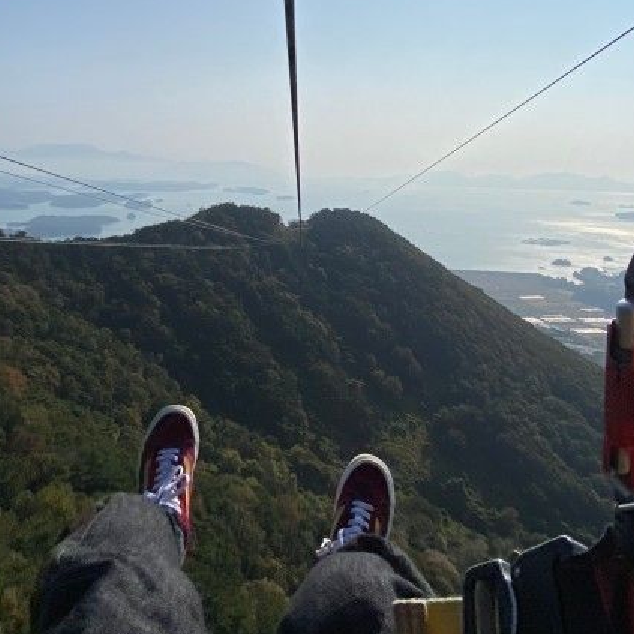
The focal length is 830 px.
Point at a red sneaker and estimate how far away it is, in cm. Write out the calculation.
Location: (171, 463)
Endpoints: (170, 403), (188, 547)
Span in pixels = sqrt((188 - 170)^2 + (547 - 403)^2) = 145 px
Physical span: about 20.9 cm
Depth = focal length * physical span / span in pixels = 830 * 20.9 / 145 = 119.6 cm
